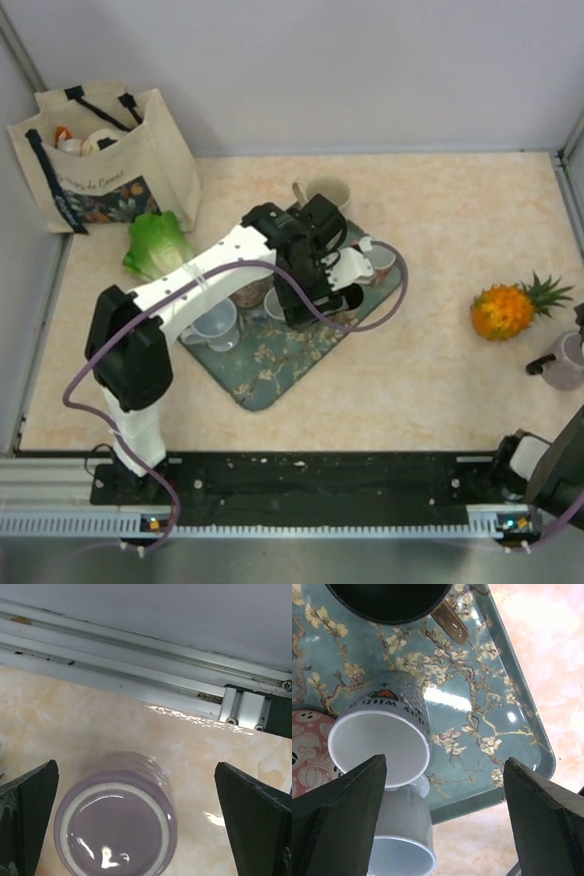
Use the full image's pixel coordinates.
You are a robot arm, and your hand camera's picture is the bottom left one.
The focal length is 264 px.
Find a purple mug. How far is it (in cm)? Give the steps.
Location: (115, 817)
Endpoints: (56, 813), (175, 813)
Size in the image = 175 - 56 = 119 px
Actual size ≈ 7.7 cm
Depth = focal length · actual size / size in the image = 264 · 7.7 / 119 = 17.1 cm
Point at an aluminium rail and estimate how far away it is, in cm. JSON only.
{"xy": [129, 675], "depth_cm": 26.6}
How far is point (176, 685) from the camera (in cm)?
26.6
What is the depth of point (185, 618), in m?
0.217
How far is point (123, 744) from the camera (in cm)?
25.2
